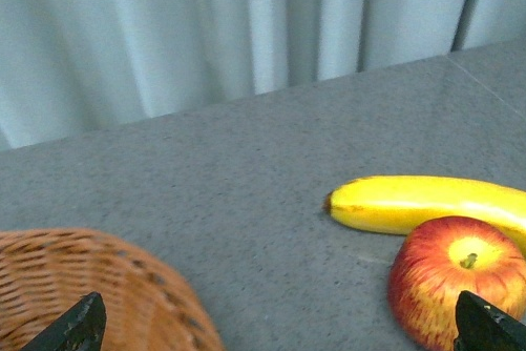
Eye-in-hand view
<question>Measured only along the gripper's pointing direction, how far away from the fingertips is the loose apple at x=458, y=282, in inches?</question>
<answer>3.3 in.</answer>
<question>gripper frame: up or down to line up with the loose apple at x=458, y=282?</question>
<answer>Down.</answer>
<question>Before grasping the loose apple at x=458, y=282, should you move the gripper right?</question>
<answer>Yes.</answer>
